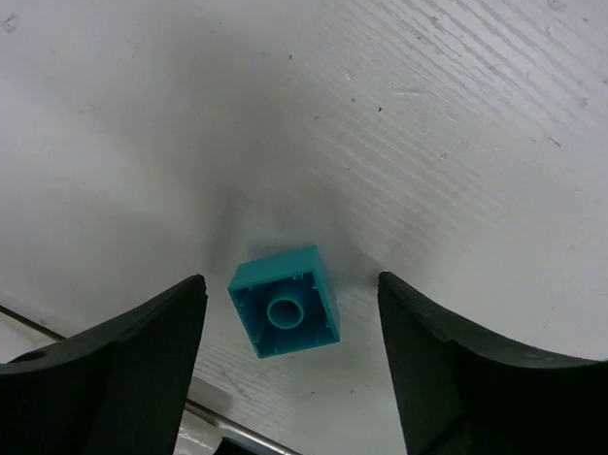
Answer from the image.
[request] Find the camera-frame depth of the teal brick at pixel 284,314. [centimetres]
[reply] 13.9cm
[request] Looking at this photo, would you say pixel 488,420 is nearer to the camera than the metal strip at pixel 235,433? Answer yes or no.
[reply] yes
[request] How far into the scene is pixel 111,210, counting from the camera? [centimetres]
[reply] 14.8cm
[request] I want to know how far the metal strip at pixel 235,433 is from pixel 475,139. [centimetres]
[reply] 17.8cm
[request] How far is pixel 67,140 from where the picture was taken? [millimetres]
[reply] 139mm
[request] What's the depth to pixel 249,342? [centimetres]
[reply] 16.7cm
